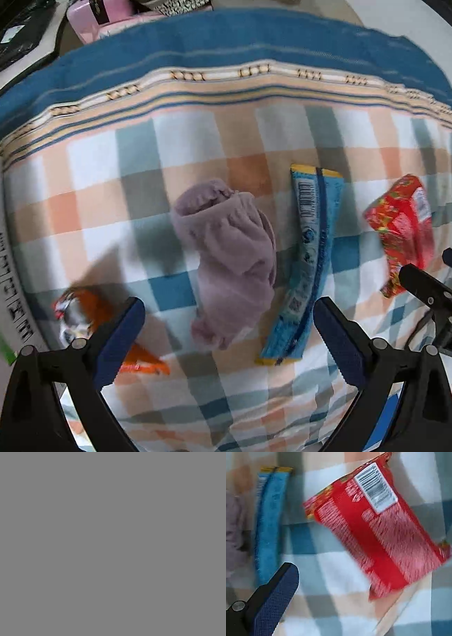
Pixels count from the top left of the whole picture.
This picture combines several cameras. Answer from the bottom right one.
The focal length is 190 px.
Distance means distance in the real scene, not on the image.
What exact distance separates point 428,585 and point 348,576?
0.076m

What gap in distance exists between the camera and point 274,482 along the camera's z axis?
17.2 cm

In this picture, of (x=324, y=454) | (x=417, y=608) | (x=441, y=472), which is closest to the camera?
(x=441, y=472)

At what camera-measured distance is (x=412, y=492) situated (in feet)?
0.432

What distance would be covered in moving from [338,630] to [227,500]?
0.180 metres

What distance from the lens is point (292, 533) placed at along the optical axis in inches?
7.17

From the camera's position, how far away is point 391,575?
0.145 meters

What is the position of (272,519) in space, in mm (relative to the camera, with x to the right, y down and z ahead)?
(-65, -22, 179)

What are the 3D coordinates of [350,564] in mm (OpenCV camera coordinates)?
(10, 17, 168)

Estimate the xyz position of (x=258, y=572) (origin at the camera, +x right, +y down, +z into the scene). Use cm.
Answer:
(-8.7, 3.3, 19.4)

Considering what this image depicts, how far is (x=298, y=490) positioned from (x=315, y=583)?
0.089 m

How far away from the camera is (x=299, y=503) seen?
17.3 centimetres

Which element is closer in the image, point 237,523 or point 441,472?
point 441,472

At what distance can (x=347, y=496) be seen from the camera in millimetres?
131

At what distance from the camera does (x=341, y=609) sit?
0.614 ft

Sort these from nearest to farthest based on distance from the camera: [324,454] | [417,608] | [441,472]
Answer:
1. [441,472]
2. [324,454]
3. [417,608]

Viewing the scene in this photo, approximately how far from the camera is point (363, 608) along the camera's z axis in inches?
7.10

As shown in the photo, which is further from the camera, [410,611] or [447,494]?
[410,611]

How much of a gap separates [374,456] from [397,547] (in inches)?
2.83

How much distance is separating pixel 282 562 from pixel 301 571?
0.076ft

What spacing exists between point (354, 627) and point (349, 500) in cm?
13.3

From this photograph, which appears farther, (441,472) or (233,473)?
(233,473)

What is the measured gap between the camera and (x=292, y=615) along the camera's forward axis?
207 mm
